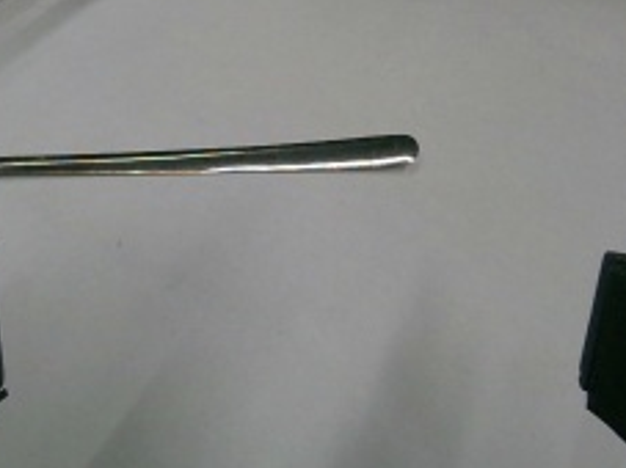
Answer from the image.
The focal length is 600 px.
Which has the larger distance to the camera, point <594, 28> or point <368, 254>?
Point <594, 28>.
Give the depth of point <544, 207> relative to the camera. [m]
~0.188 meters.
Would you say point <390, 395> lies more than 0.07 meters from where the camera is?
Yep.
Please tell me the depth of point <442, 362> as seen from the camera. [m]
~0.149 meters.
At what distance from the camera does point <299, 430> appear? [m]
~0.131 meters.
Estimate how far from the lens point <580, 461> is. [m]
~0.141 meters.
